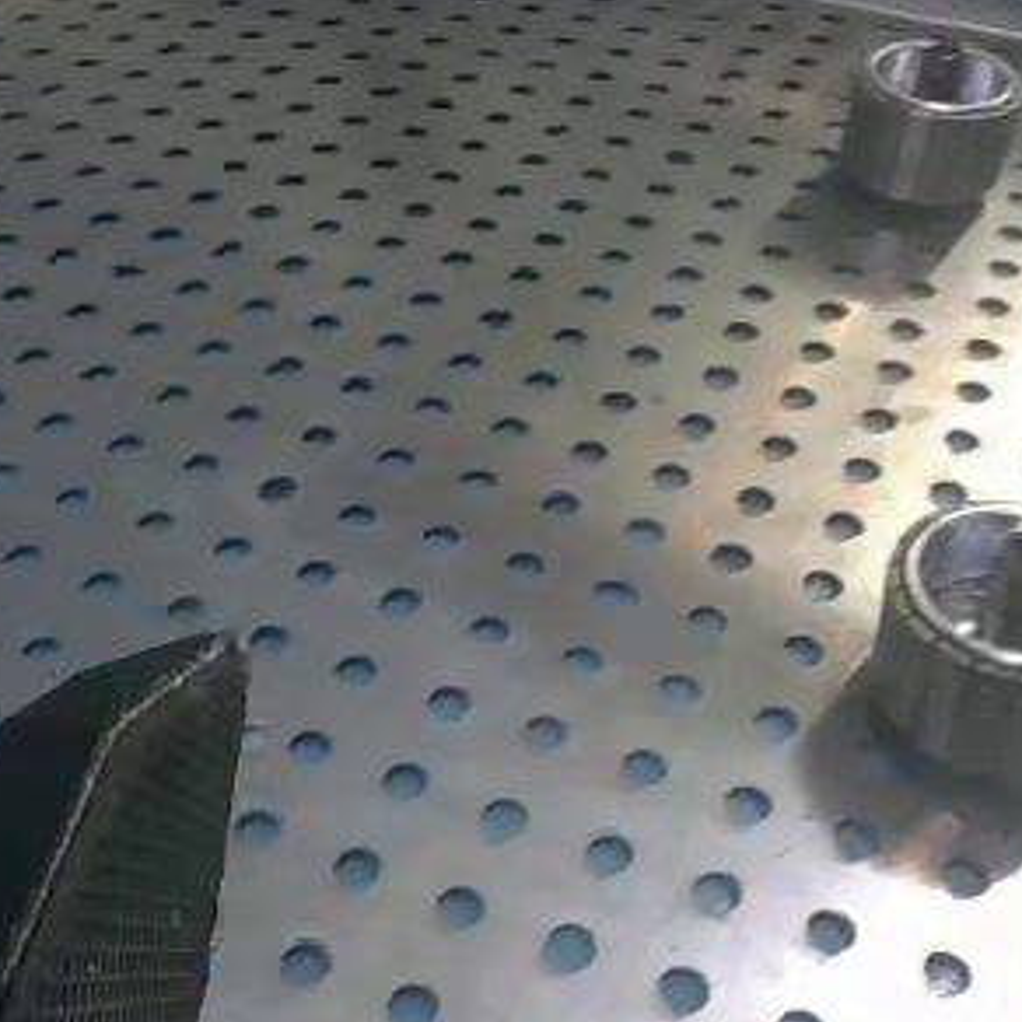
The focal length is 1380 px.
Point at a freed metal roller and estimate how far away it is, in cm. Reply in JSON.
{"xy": [936, 103], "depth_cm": 29.3}
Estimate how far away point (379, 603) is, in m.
0.211
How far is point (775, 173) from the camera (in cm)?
30.1
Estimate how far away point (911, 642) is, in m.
0.184
